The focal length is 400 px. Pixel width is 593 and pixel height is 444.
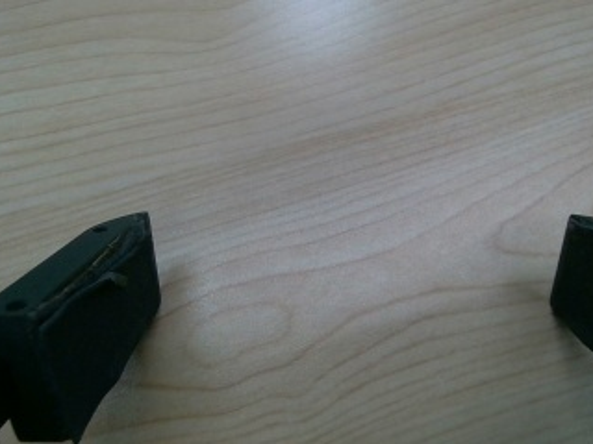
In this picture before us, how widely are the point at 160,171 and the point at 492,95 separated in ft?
0.328

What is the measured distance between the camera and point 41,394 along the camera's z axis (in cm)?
5.9

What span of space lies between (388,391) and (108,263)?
0.205ft

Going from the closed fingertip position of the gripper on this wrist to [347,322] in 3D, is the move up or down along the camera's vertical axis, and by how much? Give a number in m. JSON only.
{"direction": "down", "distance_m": 0.021}

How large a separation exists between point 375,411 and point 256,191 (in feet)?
0.199

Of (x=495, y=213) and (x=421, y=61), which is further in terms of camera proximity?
(x=421, y=61)

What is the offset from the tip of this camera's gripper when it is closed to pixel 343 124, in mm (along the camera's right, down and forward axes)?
(-1, -30, 5)

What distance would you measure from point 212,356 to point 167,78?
3.36 inches

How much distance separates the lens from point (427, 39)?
129mm

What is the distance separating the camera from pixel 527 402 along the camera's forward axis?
0.084 metres

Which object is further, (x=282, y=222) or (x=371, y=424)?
(x=282, y=222)

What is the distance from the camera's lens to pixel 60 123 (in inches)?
4.77

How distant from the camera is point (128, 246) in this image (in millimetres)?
76

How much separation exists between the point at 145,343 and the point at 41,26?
0.116 metres

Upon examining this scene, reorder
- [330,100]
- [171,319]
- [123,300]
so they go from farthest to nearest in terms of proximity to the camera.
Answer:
[330,100]
[171,319]
[123,300]

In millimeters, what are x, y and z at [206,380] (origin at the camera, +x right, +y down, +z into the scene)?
(-20, 35, 90)

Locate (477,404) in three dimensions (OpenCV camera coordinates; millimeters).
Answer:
(39, 39, 85)

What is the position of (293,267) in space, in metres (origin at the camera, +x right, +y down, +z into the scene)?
(-0.001, 0.011, 0.099)

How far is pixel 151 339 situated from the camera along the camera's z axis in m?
0.094

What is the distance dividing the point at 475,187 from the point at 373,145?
0.098 feet

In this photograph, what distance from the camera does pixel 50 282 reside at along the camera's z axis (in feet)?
0.205

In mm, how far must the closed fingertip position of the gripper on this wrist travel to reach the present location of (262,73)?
57

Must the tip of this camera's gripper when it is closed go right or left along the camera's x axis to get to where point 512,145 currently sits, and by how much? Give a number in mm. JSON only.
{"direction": "right", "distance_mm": 47}

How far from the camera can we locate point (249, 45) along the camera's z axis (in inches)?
5.17

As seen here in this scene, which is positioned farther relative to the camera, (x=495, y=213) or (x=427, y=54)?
(x=427, y=54)

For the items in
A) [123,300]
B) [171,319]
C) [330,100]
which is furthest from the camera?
[330,100]

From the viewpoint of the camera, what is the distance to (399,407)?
85 mm
